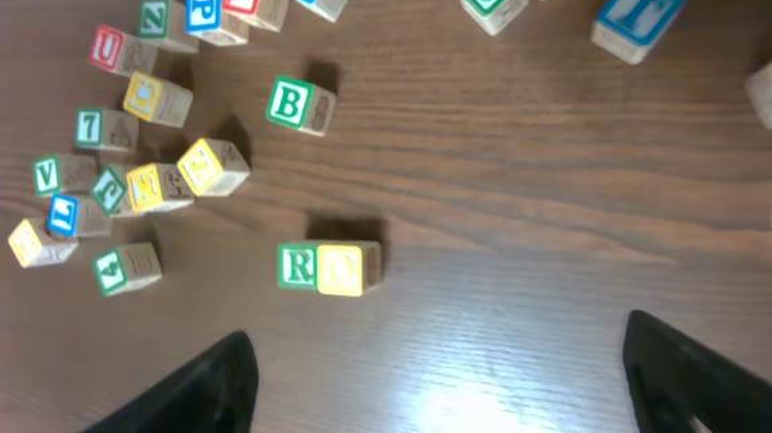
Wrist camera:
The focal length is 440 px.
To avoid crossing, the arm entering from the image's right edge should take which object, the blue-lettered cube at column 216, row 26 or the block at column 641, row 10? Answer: The block.
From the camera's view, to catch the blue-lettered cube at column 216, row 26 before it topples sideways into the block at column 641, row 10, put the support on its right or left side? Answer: Right.
